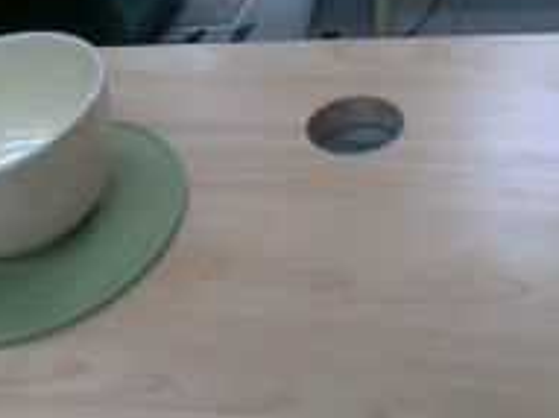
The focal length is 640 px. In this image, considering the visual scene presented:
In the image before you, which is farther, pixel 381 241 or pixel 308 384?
pixel 381 241

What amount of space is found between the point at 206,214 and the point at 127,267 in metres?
0.046

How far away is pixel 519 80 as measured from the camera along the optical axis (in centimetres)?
34.2

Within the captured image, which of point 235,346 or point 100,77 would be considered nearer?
point 235,346

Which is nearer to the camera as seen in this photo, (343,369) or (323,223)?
(343,369)

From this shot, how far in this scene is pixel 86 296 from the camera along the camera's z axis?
0.268 metres

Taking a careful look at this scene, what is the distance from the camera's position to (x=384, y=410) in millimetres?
216

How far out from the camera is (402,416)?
8.41 inches

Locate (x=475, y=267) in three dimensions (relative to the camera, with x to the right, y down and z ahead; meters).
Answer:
(0.077, 0.024, 0.256)

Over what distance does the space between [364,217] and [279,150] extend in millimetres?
67

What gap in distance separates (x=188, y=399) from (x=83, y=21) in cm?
137.2

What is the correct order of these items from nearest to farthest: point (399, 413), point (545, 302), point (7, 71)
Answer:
point (399, 413)
point (545, 302)
point (7, 71)

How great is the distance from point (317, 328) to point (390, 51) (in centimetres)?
20.1

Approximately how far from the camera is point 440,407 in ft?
0.703

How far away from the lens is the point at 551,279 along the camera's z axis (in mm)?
247

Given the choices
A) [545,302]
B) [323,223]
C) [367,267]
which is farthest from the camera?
[323,223]

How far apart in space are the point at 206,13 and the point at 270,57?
1553 mm

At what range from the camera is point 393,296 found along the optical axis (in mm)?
251

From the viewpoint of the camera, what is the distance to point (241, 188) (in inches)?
12.29

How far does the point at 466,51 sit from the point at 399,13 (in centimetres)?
138.8

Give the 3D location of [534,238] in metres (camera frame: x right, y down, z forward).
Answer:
(0.101, 0.012, 0.263)

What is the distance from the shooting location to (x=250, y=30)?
1746mm

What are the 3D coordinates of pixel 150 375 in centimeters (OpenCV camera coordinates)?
(-5.0, 6.5, 23.9)
